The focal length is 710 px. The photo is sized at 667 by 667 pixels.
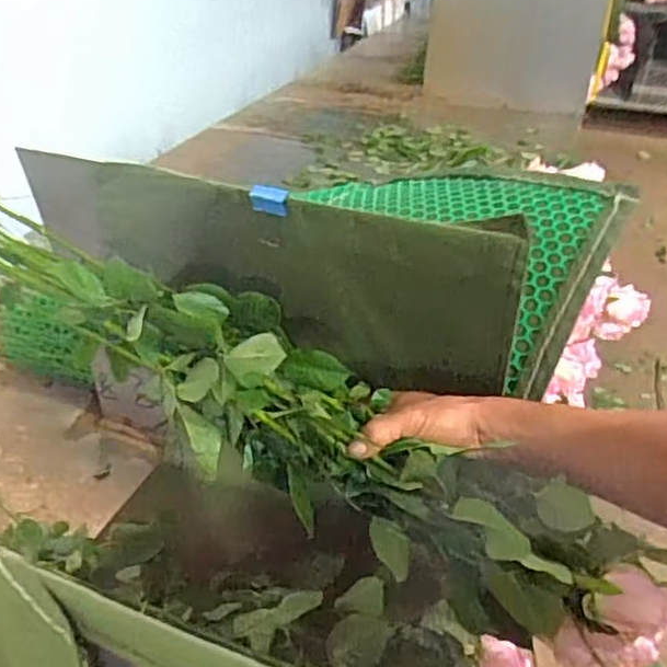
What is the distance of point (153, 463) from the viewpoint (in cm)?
89.5

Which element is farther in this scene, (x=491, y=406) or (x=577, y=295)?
(x=577, y=295)

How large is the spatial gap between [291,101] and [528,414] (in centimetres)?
168.6

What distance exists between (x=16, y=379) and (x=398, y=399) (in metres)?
0.648

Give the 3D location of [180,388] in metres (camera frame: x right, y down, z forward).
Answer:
(-0.131, 0.047, 0.600)

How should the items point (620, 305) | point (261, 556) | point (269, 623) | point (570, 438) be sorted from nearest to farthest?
point (570, 438)
point (269, 623)
point (261, 556)
point (620, 305)

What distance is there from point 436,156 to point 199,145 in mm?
626

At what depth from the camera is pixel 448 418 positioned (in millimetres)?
589

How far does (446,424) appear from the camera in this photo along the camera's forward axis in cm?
58.6

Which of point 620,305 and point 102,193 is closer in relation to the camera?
point 102,193

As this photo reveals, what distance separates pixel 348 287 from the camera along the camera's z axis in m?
0.670

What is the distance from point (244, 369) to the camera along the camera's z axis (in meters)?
0.574

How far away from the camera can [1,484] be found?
0.844 metres

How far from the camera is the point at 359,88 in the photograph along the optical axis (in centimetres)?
228.1

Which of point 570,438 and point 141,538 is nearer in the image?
point 570,438

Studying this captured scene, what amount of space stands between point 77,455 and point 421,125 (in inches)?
55.83

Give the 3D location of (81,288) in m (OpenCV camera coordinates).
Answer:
(-0.227, -0.041, 0.632)

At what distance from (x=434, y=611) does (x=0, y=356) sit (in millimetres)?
712

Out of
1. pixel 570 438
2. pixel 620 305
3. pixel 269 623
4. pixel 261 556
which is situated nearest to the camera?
pixel 570 438

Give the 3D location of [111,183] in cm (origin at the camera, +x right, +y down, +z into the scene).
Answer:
(-21.2, -14.3, 67.3)

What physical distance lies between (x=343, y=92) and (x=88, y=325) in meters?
1.747

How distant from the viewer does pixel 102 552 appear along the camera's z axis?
67.8 centimetres

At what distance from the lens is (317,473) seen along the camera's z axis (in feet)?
1.956
